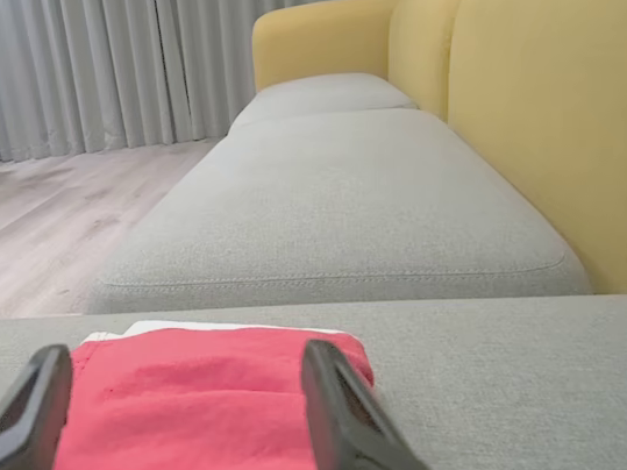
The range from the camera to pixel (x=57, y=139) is three hundred seventy-six centimetres.
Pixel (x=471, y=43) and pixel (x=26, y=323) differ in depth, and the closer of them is pixel (x=26, y=323).
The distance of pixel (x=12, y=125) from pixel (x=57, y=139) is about thirty-four centimetres.
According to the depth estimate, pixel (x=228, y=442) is twenty-two centimetres from the camera.
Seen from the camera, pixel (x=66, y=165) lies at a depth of three hundred forty centimetres.
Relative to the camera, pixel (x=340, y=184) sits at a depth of eighty-four centimetres.
